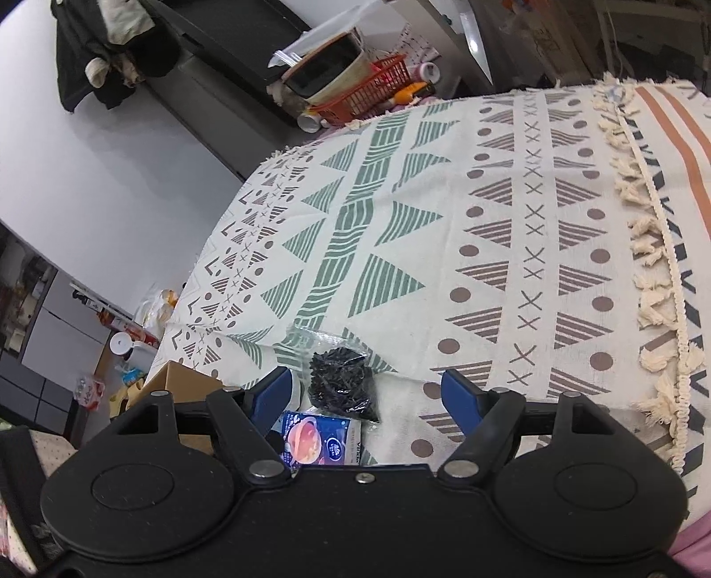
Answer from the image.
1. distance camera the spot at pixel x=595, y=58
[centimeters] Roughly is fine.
46 cm
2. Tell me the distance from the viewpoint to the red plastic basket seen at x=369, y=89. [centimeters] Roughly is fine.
53 cm
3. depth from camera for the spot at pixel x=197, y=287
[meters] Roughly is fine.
0.59 m
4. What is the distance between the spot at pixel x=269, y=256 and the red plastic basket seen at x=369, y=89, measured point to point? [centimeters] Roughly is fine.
36 cm
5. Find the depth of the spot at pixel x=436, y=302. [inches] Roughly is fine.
11 in
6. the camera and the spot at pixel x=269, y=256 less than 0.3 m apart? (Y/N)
N
